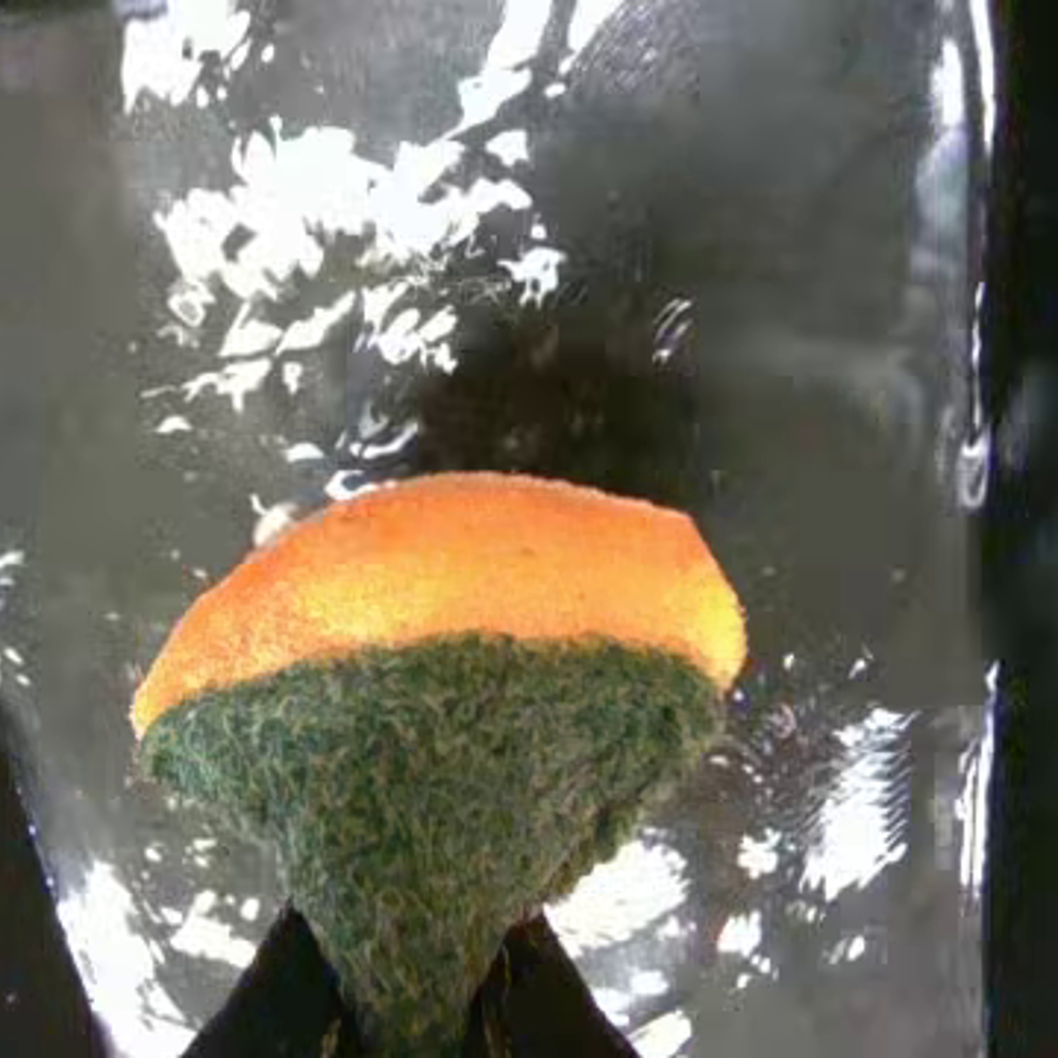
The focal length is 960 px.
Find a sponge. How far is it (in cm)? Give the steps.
Pixel: (433, 689)
Endpoints: (286, 873), (599, 495)
Span in the image = √((599 - 286)² + (873 - 495)²) = 491 px
True span ≈ 4.4 cm
Distance from the camera = focal length · true span / span in the image = 960 · 4.4 / 491 = 8.6 cm
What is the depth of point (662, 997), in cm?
18.0
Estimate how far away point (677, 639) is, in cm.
8.6
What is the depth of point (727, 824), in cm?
16.6
